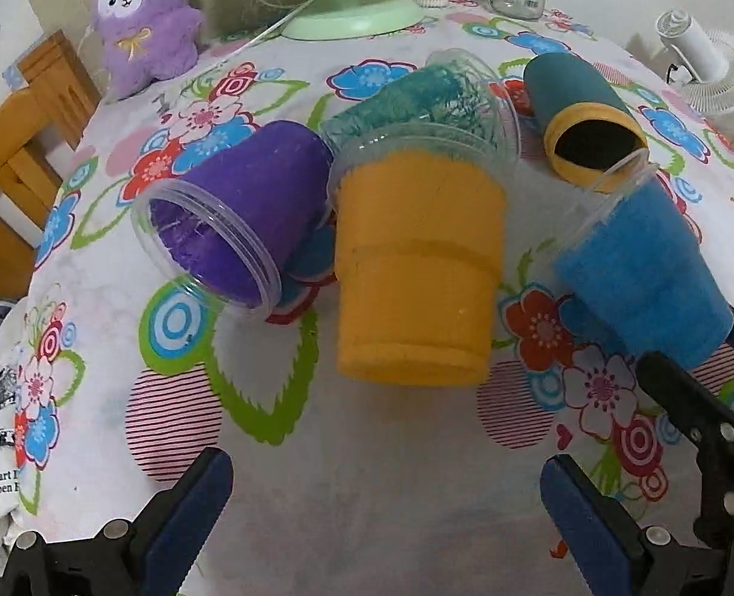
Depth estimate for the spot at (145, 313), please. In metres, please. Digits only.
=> 0.181
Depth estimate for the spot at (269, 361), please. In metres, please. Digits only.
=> 0.160
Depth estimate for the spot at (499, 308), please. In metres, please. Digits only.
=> 0.162
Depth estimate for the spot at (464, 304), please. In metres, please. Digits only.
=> 0.113
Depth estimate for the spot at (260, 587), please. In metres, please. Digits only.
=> 0.111
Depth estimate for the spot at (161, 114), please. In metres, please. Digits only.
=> 0.296
